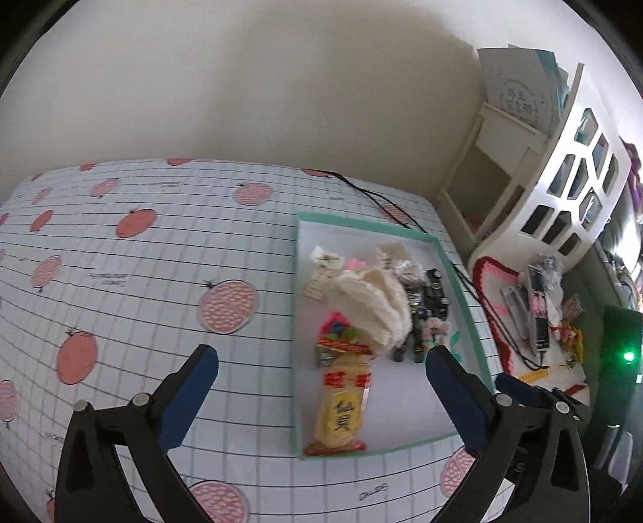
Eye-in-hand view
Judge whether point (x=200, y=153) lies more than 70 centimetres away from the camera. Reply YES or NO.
NO
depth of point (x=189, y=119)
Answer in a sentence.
The depth is 42.0 centimetres.
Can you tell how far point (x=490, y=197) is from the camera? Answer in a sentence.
Its depth is about 56.6 centimetres.
